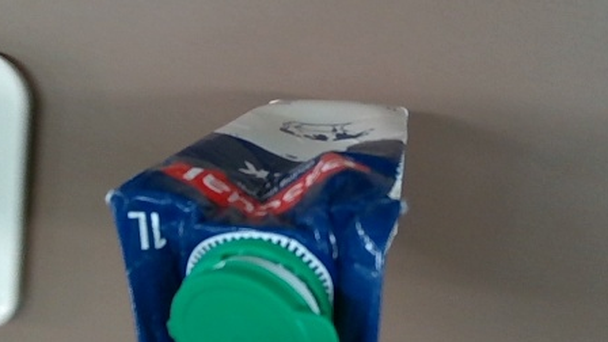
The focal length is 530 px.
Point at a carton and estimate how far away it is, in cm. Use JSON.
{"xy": [262, 220], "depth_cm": 9.3}
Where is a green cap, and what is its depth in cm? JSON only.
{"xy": [257, 334], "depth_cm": 8.8}
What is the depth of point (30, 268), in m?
0.405
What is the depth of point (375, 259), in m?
0.090
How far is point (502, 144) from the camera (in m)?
0.345
